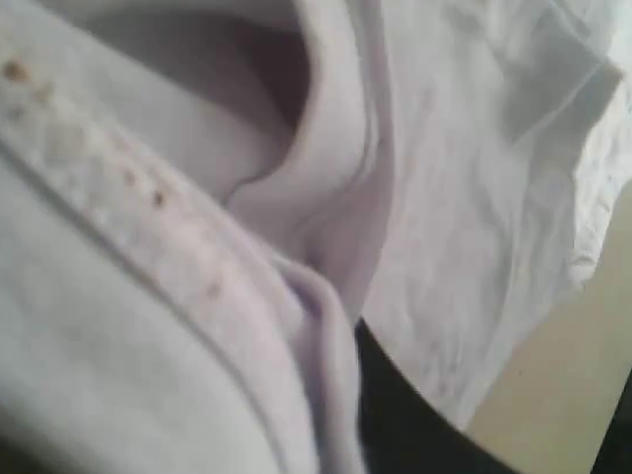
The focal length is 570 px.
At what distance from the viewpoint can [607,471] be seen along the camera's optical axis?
0.602 meters

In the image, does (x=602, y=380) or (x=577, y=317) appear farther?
(x=602, y=380)

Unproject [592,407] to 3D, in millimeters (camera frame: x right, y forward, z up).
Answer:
(246, 526, -151)

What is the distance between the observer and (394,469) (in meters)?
0.066

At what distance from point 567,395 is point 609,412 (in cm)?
17.1

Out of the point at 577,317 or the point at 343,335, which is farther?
the point at 577,317

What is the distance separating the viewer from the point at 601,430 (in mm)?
560

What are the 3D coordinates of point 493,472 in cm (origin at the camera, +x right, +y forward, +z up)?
(2.0, 6.6, -2.6)

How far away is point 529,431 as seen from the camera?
0.379 m

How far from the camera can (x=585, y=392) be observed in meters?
0.503

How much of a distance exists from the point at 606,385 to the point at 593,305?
0.107 metres

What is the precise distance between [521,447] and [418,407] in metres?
0.324

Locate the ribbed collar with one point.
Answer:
[171,219]

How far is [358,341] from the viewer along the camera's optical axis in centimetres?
10.3

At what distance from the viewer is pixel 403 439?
0.241ft

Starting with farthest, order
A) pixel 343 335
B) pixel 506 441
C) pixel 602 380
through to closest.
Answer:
pixel 602 380
pixel 506 441
pixel 343 335

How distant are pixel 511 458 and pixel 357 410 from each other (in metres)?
0.309

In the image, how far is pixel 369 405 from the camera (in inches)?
3.25
